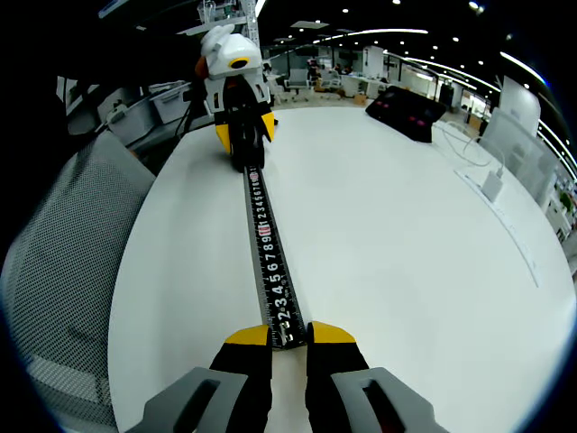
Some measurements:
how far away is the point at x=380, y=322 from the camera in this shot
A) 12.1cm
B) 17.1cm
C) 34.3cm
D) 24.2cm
A
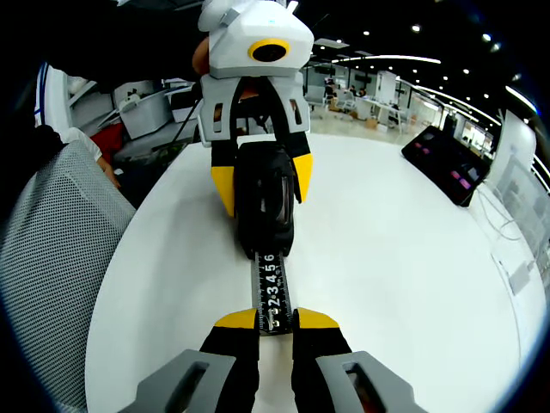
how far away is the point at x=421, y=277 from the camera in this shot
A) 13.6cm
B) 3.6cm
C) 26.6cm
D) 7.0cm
A
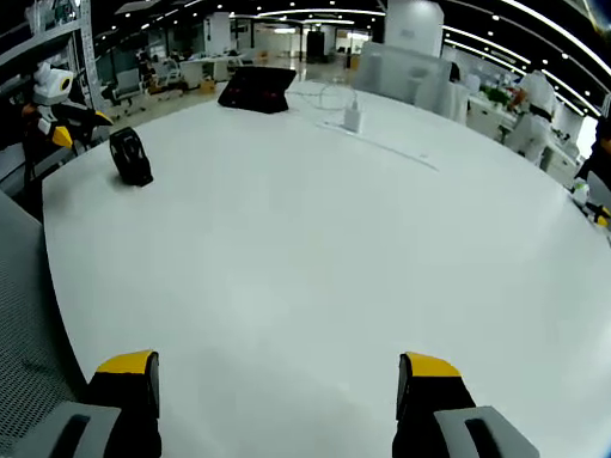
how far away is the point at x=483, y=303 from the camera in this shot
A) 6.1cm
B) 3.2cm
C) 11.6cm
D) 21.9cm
D
